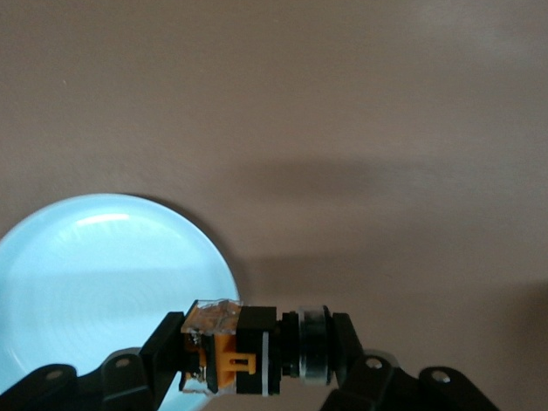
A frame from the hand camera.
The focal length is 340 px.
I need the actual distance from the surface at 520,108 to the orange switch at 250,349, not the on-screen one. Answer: approx 30.8 cm
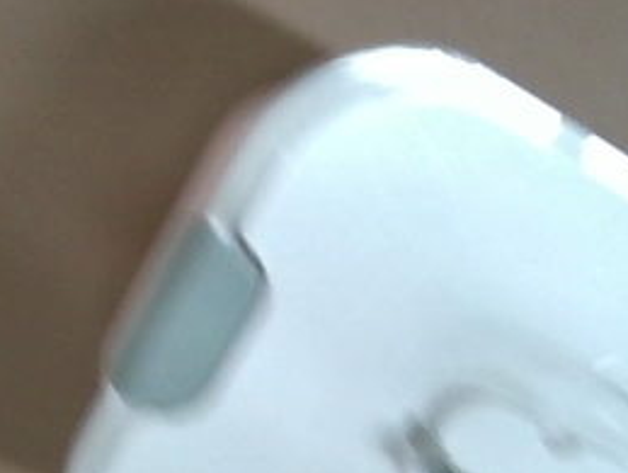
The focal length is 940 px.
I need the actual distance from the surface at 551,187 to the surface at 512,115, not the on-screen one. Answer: approx 3.0 cm
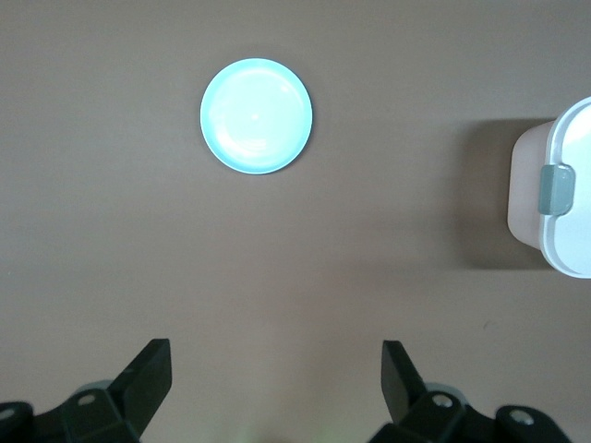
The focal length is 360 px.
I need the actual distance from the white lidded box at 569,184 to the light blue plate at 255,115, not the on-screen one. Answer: approx 46.1 cm
